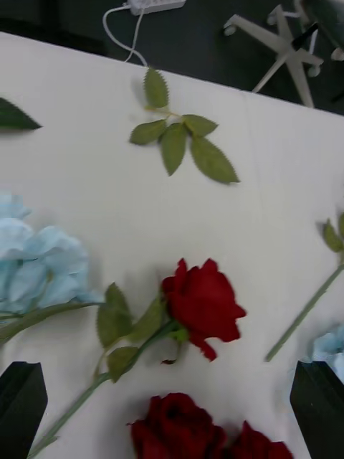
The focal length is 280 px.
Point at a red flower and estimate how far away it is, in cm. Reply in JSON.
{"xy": [206, 302], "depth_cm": 24.8}
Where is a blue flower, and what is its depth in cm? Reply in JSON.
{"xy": [331, 348], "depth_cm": 37.0}
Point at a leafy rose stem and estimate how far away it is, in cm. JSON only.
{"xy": [50, 435], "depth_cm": 22.9}
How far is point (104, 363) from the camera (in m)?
0.256
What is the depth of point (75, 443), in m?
0.236
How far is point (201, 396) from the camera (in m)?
0.289
